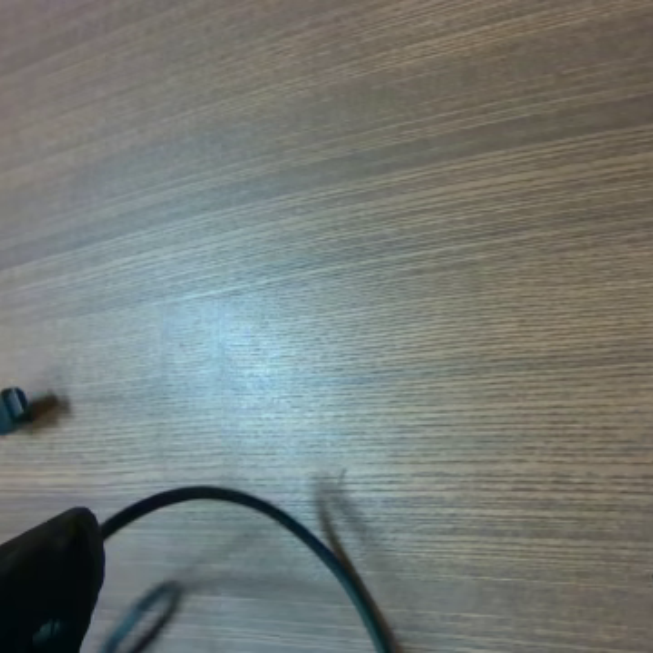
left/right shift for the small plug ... 218 millimeters to the left
